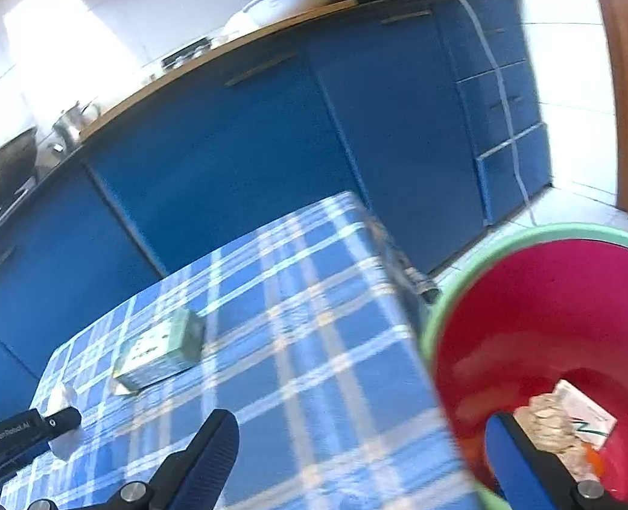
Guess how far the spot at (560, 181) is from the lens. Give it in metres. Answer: about 1.147 metres
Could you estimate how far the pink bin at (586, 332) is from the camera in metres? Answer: about 0.283 metres
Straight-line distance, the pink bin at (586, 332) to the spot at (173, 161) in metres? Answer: about 0.686 metres
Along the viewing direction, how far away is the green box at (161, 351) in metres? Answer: about 0.290 metres
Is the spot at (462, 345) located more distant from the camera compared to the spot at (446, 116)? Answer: no
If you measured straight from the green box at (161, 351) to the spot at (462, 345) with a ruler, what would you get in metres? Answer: about 0.252 metres
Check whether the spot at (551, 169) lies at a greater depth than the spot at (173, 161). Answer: yes
